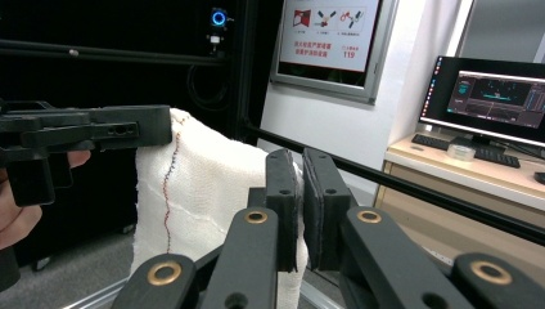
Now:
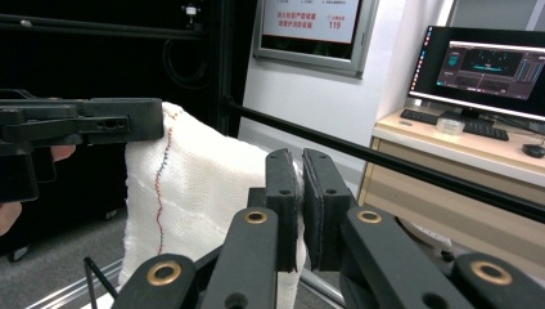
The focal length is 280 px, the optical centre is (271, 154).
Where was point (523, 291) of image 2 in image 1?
on the gripper
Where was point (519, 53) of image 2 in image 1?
[528, 84]
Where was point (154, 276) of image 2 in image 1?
on the gripper
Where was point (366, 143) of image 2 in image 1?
[379, 167]
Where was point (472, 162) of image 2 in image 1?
[483, 188]
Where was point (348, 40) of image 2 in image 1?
[362, 69]
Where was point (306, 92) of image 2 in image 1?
[320, 115]
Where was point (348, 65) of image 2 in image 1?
[362, 91]
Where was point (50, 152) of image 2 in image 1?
moved
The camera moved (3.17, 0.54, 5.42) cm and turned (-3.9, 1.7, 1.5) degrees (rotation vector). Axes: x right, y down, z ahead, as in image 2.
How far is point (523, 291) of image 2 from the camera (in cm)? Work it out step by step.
In image 1: it moves with the camera, so can't triangulate
Depth by eye ≈ 4.9 cm
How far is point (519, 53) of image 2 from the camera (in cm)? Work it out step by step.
In image 1: (528, 84)
Lens distortion: small
With the camera's turn undone = (528, 84) rotated by (3.9, -1.7, -1.5) degrees = (516, 59)
Disparity in y = 59 - 53 = 6 px, too small to triangulate
Depth by eye ≈ 117.2 cm
